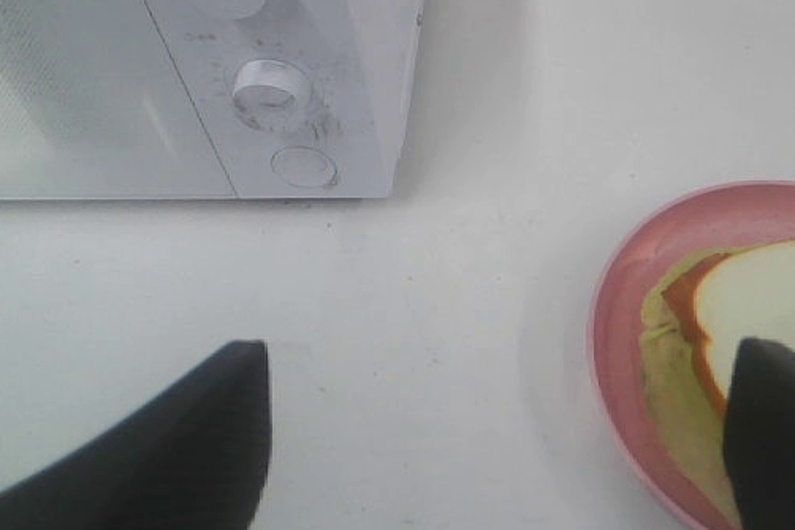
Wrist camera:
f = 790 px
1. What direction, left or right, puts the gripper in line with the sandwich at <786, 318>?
From what I can see, right.
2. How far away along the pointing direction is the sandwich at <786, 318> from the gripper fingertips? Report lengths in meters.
Close to 0.220 meters.
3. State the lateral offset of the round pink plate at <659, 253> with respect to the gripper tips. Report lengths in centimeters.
Around 9.5 centimeters to the right.
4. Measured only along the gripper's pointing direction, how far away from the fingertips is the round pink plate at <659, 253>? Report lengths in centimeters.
About 29.6 centimeters, forward only.
